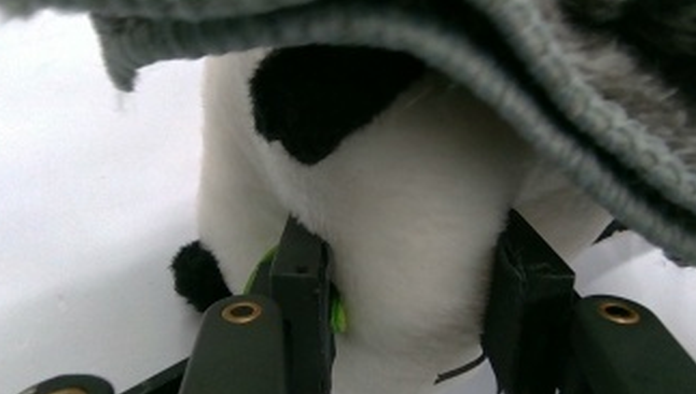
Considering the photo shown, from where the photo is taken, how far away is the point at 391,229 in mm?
86

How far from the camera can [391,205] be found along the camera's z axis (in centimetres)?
9.3

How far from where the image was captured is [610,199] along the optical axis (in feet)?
0.226

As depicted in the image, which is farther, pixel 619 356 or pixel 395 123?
pixel 395 123

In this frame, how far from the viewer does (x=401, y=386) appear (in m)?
0.098

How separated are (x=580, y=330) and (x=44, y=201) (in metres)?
0.166

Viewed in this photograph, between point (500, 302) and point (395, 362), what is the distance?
2.6 cm

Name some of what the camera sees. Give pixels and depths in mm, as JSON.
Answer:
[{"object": "grey fuzzy knitted cloth", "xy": [572, 85], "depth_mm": 65}, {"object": "black-and-white panda plush", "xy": [399, 203], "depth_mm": 92}]

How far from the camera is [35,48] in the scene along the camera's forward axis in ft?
0.650

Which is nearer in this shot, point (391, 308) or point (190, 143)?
point (391, 308)

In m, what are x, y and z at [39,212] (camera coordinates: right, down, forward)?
(-0.102, 0.005, 0.157)

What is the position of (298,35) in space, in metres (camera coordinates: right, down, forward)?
(-0.007, -0.022, 0.064)

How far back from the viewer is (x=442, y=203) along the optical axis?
0.303 feet

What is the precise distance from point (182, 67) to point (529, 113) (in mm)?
192

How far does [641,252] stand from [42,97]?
0.301m

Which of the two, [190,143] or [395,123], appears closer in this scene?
[395,123]

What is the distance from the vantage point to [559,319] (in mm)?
72

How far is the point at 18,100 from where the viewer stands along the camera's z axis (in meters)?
0.180
